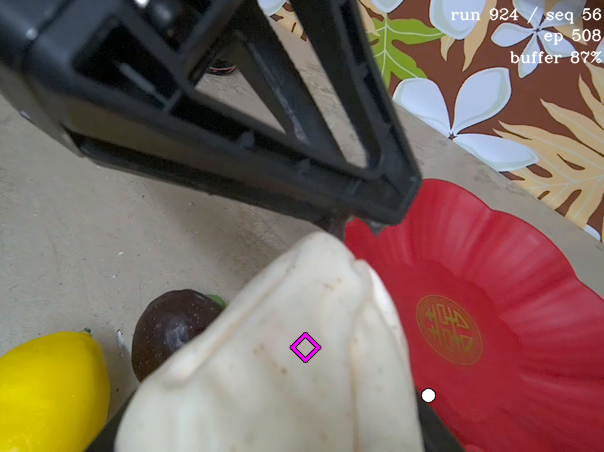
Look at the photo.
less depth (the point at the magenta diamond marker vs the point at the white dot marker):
The point at the magenta diamond marker.
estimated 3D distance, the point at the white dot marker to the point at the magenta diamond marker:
24.8 cm.
